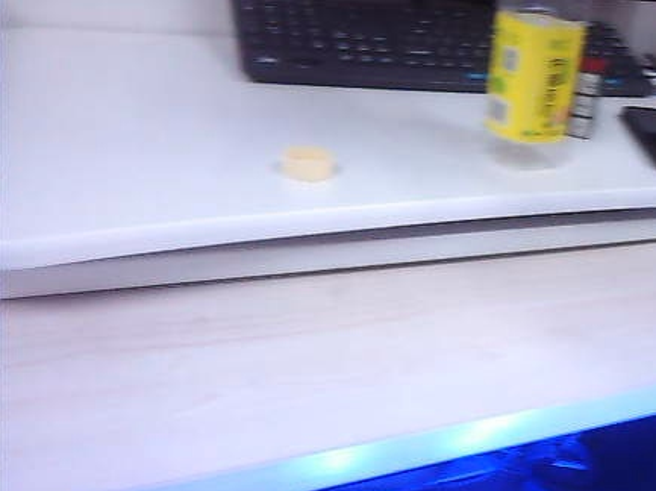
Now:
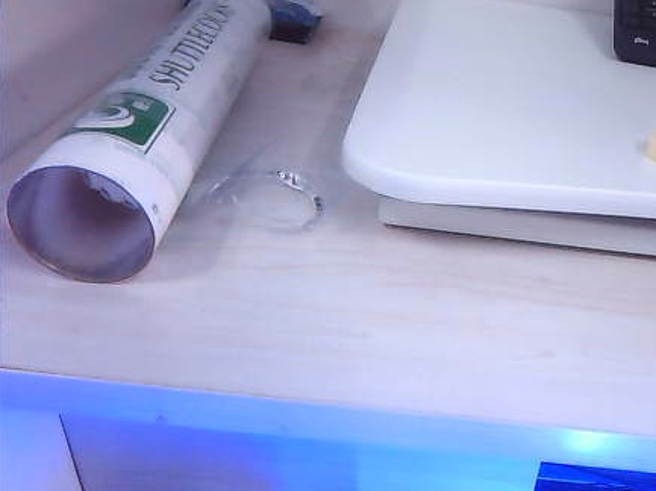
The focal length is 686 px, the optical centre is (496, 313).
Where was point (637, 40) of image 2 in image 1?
[263, 59]
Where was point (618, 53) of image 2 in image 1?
[249, 75]
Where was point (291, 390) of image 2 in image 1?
out of view
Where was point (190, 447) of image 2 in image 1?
out of view
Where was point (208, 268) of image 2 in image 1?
out of view
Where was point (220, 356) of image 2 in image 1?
out of view
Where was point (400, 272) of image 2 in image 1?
[21, 351]
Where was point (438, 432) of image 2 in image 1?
out of view
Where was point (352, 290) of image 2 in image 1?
out of view
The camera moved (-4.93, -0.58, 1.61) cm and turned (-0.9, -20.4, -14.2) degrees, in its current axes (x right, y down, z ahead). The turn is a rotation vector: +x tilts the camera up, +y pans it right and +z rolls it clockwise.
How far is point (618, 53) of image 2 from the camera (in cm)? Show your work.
Match in image 1: (249, 75)
Lens distortion: small
Without the rotation = (249, 75) rotated by (0.9, 20.4, 14.2) degrees = (564, 52)
Shift in x = 564 − 618 = -54 px
Pixels from centre = 564 − 496 = 68 px
Depth = (focal length × move right − pixels from centre × move ahead) / shift = (686 × (-4.93) − 68 × 1.61) / (-54) = (-3381.98 − 109.48) / (-54) = -3491.46 / (-54) = 64.7 cm
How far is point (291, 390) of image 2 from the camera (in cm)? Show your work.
Match in image 1: out of view, so can't triangulate
Estimated depth ≈ 32.7 cm
